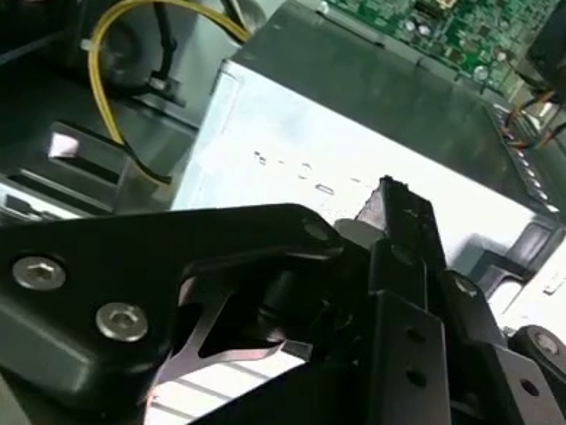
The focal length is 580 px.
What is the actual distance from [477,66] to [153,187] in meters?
0.194

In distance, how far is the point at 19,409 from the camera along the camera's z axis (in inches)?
2.94

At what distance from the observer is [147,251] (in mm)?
93

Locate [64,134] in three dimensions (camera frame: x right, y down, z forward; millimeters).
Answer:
(-83, -29, 234)

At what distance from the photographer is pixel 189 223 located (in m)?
0.104

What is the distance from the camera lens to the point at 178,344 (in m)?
0.099

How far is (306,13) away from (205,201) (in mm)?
145

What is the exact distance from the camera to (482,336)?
0.108 meters

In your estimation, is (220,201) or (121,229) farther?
(220,201)

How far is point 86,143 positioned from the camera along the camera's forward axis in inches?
9.35

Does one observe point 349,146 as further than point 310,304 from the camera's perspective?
Yes

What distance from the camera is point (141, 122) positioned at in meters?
0.364

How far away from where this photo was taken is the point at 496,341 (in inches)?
4.31

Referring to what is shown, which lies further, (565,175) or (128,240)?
(565,175)

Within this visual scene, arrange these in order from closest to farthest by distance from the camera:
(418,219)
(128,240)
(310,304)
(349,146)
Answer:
(128,240), (310,304), (418,219), (349,146)

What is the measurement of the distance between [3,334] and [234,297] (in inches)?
1.66

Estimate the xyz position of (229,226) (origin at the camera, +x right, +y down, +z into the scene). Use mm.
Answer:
(-10, 3, 108)

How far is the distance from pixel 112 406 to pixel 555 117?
25.4 centimetres

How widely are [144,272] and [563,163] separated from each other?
0.234 meters

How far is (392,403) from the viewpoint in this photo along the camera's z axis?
75mm

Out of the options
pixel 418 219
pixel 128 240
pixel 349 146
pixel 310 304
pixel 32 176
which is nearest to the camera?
pixel 128 240

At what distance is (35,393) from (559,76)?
0.765 ft

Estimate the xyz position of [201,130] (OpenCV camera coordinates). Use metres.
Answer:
(-0.029, -0.030, 0.221)
